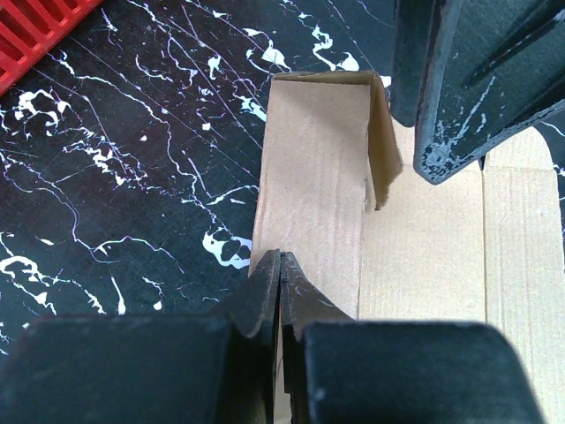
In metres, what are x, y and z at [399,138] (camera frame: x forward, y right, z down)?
(0.258, 0.087, -0.058)

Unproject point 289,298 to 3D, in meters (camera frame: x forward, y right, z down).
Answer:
(0.093, 0.001, 0.022)

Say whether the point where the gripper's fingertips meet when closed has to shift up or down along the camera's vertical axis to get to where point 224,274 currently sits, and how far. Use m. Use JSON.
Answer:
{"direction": "down", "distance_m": 0.022}

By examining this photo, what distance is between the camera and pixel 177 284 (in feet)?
0.78

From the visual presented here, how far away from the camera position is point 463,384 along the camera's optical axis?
0.102 feet

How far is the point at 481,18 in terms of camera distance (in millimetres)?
88

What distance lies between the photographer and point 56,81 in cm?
27.5

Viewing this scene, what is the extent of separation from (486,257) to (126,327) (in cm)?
25.9

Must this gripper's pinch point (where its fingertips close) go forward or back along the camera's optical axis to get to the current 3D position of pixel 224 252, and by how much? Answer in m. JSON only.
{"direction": "forward", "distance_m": 0.094}

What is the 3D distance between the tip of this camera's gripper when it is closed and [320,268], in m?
0.02

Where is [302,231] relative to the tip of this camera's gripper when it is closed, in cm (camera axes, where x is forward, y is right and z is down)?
(0.8, 1.0, -1.2)

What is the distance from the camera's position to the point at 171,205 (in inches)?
9.90

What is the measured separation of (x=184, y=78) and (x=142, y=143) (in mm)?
63

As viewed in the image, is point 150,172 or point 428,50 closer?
point 428,50

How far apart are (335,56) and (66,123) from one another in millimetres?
220

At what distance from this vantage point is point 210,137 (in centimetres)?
26.3

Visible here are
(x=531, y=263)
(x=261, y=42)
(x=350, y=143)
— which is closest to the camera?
(x=350, y=143)

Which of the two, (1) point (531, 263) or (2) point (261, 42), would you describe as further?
(2) point (261, 42)

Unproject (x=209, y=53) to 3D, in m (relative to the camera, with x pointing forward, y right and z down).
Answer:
(0.279, -0.060, -0.132)

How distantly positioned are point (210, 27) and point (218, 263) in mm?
195

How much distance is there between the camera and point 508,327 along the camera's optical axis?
0.23 meters

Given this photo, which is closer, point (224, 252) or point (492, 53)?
point (492, 53)

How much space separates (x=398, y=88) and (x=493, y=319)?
172 millimetres

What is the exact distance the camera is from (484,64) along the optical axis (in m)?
0.10

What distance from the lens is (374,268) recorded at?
0.24 metres

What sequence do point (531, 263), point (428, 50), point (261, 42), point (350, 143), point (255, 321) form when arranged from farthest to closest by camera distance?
point (261, 42) → point (531, 263) → point (350, 143) → point (428, 50) → point (255, 321)

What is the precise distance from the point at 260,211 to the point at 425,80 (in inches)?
3.36
